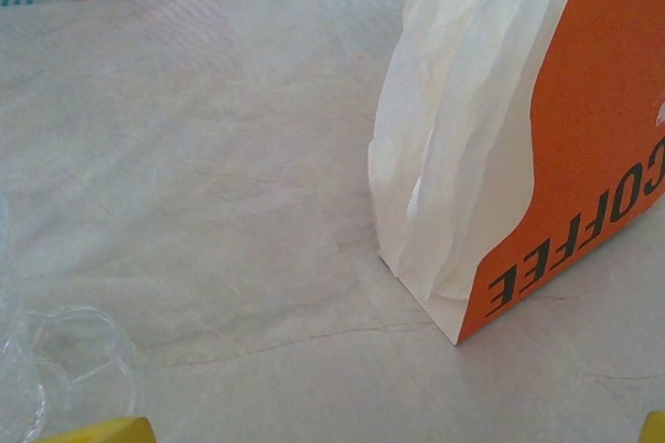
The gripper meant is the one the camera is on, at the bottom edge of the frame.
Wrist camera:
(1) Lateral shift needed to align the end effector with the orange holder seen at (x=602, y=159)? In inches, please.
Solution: Close to 2.7 inches to the right.
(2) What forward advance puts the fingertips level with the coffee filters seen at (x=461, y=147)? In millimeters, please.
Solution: 81 millimeters more.
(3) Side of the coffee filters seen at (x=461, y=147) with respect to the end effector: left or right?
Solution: It's right for the coffee filters seen at (x=461, y=147).
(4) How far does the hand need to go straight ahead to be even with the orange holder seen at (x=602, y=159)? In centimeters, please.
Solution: Approx. 8.7 centimeters.
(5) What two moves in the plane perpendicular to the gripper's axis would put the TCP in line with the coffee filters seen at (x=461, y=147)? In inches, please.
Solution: Move the gripper 0.8 inches to the right and 1.5 inches up.
